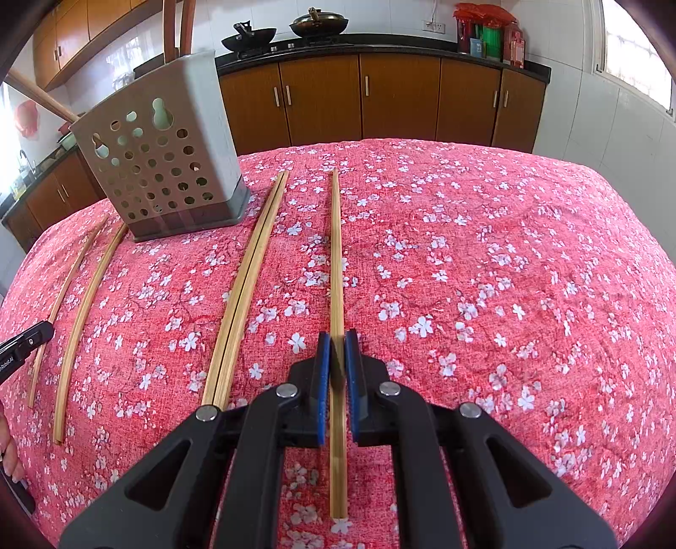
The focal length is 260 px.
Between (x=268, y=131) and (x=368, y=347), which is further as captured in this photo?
(x=268, y=131)

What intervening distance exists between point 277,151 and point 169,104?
0.19 m

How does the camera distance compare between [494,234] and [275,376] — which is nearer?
[275,376]

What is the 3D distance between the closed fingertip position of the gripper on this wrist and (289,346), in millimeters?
26

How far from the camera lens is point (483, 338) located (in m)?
0.12

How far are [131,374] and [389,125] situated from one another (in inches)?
56.23

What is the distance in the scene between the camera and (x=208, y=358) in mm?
126

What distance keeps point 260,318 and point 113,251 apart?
0.20 meters

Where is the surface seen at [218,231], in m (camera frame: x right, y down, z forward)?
(-0.100, -0.036, 0.200)

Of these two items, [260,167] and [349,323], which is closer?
[349,323]

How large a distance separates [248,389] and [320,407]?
2.47 inches

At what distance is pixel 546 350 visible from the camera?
0.361ft

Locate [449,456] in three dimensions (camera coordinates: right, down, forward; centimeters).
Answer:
(3.2, 5.1, 5.5)

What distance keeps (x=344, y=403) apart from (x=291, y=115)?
134.9cm

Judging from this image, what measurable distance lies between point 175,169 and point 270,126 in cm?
123.1

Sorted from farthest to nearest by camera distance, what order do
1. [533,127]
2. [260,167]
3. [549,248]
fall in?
[533,127]
[260,167]
[549,248]

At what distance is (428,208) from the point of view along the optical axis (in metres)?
0.20

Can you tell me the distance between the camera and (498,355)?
4.49 inches

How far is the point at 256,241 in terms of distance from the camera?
180 millimetres

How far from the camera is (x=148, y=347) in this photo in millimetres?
128

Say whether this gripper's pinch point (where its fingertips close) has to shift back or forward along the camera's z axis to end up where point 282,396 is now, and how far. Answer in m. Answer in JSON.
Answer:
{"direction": "back", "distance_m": 0.059}

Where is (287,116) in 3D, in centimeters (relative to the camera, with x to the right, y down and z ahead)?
(-25.6, -79.7, 112.4)

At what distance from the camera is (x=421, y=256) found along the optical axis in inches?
6.51

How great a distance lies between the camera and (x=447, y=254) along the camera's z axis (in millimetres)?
166

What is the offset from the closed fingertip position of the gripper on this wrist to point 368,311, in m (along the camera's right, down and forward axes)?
(0.015, -0.016, 0.011)

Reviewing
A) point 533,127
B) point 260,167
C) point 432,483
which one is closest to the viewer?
point 432,483

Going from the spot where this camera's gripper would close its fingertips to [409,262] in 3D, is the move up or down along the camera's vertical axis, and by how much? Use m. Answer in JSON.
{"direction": "up", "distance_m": 0.044}
